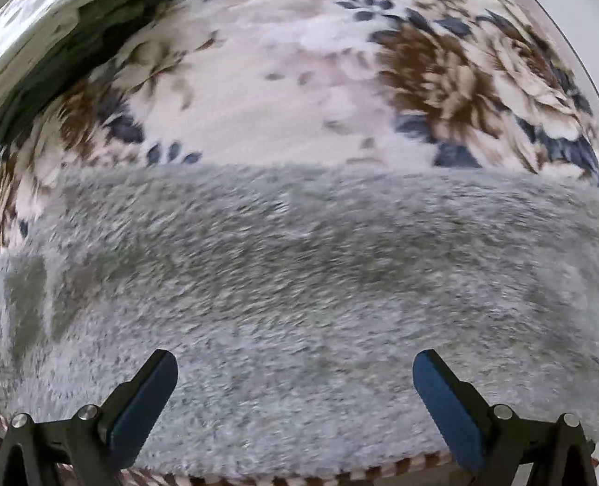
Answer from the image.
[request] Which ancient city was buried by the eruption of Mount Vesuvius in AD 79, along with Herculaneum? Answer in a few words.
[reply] Pompeii
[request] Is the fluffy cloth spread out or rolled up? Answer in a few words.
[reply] Spread out
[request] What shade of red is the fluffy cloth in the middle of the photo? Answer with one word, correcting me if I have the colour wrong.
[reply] Grey
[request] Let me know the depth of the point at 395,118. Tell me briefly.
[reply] The point at 395,118 sits 8.7 inches from the camera.
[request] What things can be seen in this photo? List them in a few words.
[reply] Fluffy cloth, flower-patterned fabric, two gripper fingers
